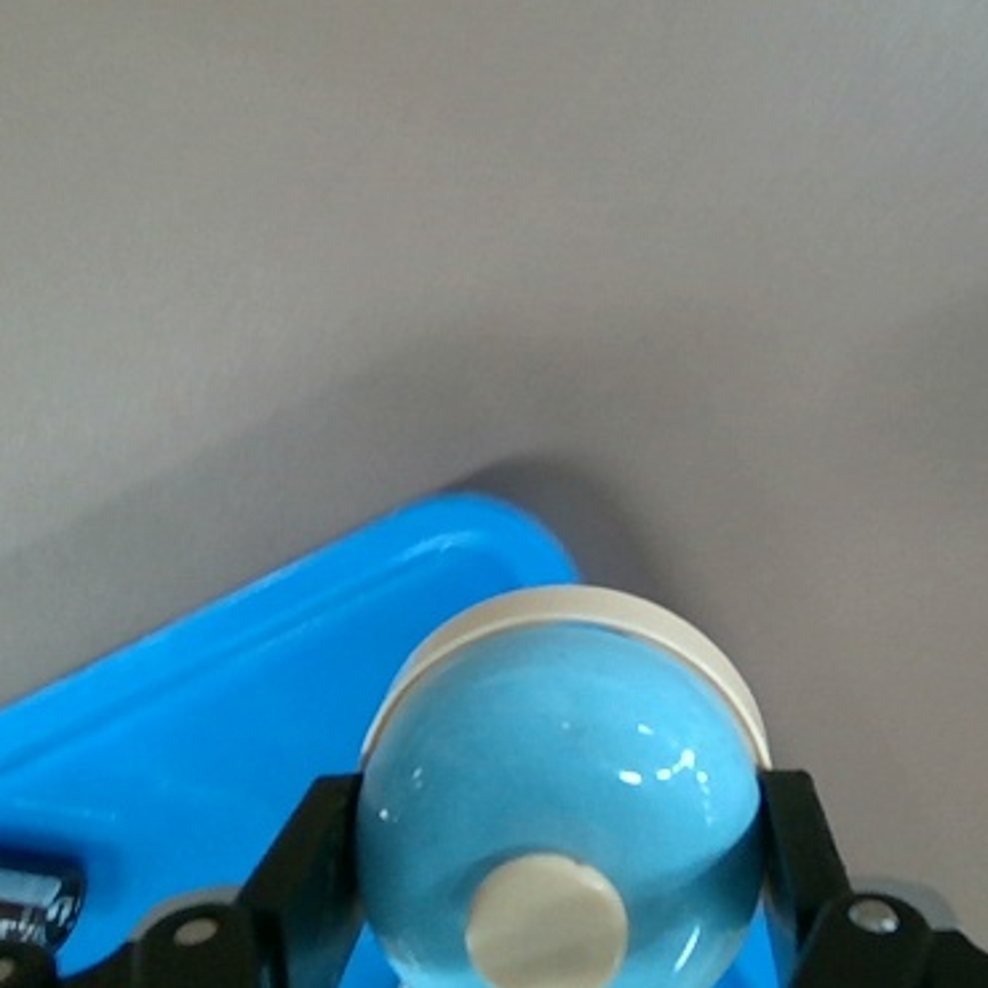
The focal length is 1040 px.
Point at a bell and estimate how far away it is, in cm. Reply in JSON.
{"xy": [548, 847], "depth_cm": 12.5}
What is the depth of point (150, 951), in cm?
10.9
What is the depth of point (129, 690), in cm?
31.6
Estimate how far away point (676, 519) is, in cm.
33.2
